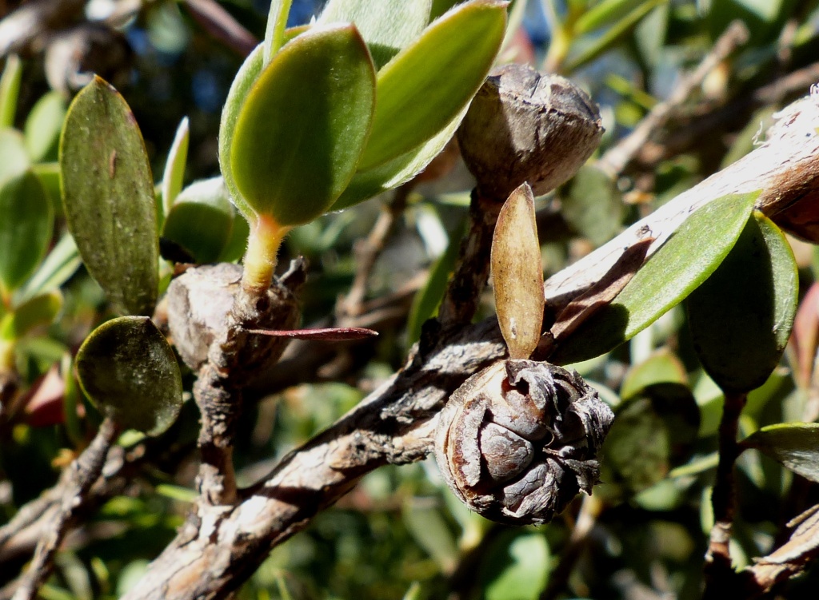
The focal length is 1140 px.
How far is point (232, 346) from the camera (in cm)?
6.5
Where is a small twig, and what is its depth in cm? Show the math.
Position in the image: (723, 499)
Edge pixels: (715, 598), (733, 393)
Size in the image = √((733 − 715)² + (598 − 393)²) = 206 px
Actual size ≈ 1.4 cm
Distance = focal length × actual size / size in the image = 1140 × 1.4 / 206 = 7.7 cm
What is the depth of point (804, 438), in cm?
6.9
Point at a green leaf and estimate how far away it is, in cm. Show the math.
Position in the image: (110, 196)
Edge pixels: (89, 84), (133, 312)
Size in the image = √((133 − 89)² + (312 − 84)²) = 232 px
Actual size ≈ 1.4 cm
Distance = focal length × actual size / size in the image = 1140 × 1.4 / 232 = 6.9 cm
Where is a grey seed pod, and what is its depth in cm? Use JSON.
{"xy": [521, 440], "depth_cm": 5.9}
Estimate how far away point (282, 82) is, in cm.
5.7
